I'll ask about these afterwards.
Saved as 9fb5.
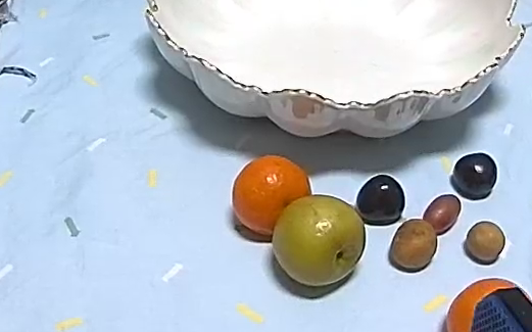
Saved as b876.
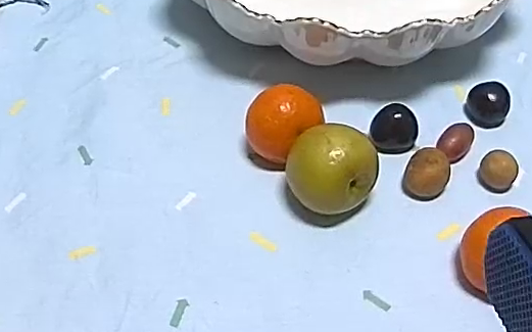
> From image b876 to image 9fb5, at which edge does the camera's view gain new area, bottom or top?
top
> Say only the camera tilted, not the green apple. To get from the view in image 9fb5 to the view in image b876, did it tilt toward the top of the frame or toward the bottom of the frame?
toward the bottom of the frame
